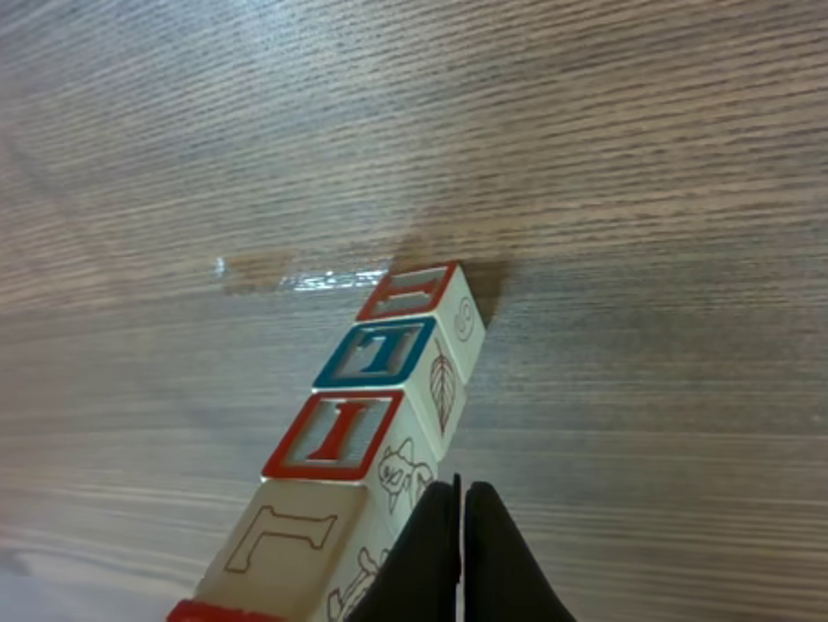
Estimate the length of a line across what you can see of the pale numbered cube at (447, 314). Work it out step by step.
Actual size ≈ 4.0 cm
Endpoints: (383, 278), (484, 336)
Size in pixels = √((484 − 383)² + (336 − 278)²) = 116 px
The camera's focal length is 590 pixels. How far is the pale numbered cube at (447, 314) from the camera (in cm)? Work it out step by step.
Distance = focal length × actual size ÷ size in pixels = 590 × 4.0 ÷ 116 = 20.3 cm
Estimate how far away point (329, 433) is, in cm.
14.7
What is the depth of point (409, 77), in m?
0.17
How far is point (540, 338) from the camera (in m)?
0.21
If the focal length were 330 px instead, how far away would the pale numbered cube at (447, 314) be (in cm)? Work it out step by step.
Distance = focal length × actual size ÷ size in pixels = 330 × 4.0 ÷ 116 = 11.4 cm
